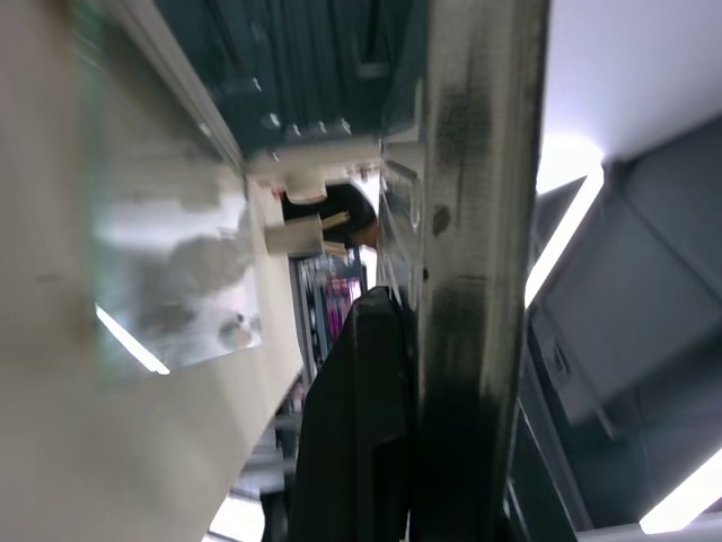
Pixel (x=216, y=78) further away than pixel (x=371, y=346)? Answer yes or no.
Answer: Yes
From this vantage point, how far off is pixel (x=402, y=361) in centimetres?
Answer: 6.6 cm
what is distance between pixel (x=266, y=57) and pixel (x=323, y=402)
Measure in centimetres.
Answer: 22.4 cm
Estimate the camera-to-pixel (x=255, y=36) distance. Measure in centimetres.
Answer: 22.4 cm
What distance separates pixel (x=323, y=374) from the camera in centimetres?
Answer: 6.9 cm
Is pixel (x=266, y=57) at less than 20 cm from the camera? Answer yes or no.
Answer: No
